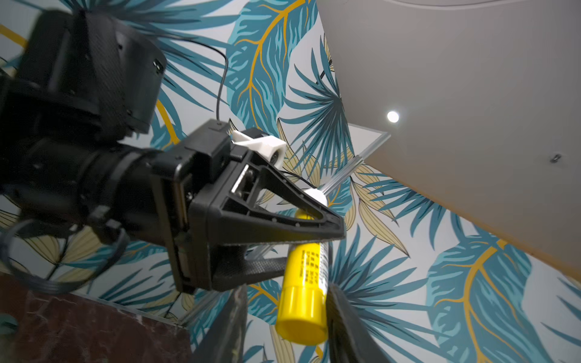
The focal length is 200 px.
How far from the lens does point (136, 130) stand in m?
0.146

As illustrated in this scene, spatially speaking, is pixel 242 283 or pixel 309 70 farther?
pixel 309 70

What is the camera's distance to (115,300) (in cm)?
63.6

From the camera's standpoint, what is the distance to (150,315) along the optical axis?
698 millimetres

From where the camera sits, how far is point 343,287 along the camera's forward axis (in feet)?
2.111

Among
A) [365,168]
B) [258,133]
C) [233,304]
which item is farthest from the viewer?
[365,168]

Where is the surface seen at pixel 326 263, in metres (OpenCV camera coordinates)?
(0.023, 0.045, 0.116)

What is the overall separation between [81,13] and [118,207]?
112 millimetres

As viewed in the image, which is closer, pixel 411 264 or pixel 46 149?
pixel 46 149

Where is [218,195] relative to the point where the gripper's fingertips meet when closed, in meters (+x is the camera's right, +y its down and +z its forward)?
(-0.035, -0.043, 0.008)

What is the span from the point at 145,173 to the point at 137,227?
30 mm

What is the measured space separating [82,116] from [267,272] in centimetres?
14.8

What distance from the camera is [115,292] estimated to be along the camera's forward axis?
0.625 meters

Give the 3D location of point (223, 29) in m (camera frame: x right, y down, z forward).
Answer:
(-0.146, -0.329, 0.481)

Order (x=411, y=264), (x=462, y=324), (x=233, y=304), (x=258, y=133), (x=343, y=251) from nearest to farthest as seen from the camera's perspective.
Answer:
(x=233, y=304), (x=258, y=133), (x=462, y=324), (x=411, y=264), (x=343, y=251)

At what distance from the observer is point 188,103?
512 millimetres

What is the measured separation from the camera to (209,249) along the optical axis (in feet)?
0.360

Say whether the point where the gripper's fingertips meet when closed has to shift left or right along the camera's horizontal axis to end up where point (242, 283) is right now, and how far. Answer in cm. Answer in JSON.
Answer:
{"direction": "left", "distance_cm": 2.8}

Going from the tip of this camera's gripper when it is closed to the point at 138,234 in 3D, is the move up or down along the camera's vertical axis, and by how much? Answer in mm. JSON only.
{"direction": "up", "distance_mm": 20}

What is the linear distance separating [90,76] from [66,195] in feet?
0.222

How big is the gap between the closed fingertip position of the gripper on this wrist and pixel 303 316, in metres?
0.011

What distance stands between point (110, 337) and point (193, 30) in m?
0.726

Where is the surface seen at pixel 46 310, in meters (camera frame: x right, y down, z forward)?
(-0.520, 0.268, 0.443)

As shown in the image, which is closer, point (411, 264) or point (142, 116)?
point (142, 116)

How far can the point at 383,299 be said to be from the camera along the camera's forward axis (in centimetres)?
58.3

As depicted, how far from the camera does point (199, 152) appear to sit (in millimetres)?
103

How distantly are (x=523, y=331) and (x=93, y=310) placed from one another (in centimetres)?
101.8
